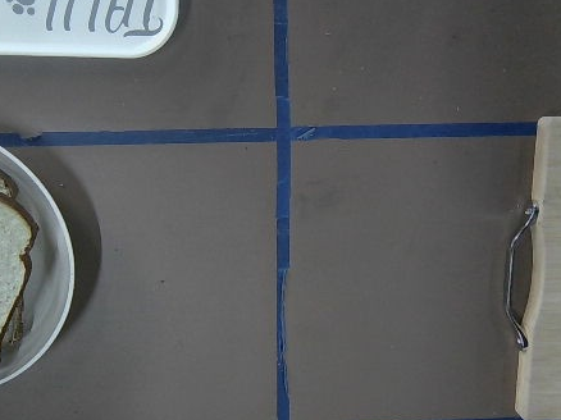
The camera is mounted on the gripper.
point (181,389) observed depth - 46.2 centimetres.
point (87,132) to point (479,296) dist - 32.1 centimetres.
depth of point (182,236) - 44.2 centimetres.
